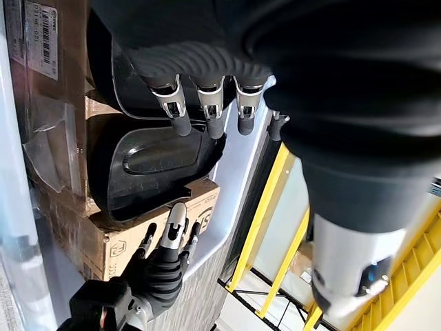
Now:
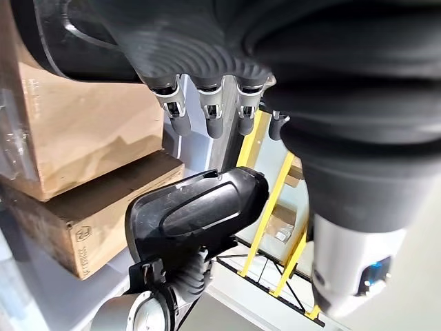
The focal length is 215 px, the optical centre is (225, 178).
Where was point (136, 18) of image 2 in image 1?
on the gripper
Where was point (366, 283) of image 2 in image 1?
on the gripper
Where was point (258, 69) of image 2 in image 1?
on the gripper
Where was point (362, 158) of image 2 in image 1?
on the gripper
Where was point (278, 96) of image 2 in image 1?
on the gripper
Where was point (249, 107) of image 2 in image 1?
on the gripper
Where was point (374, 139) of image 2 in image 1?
on the gripper
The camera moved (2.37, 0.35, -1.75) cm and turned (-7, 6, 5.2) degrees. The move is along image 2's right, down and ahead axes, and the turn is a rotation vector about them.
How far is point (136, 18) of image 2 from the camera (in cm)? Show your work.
Match in image 1: it moves with the camera, so can't triangulate
Depth ≈ 6.5 cm
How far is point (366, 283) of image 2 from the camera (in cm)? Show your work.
Match in image 1: it moves with the camera, so can't triangulate
Depth ≈ 7.0 cm
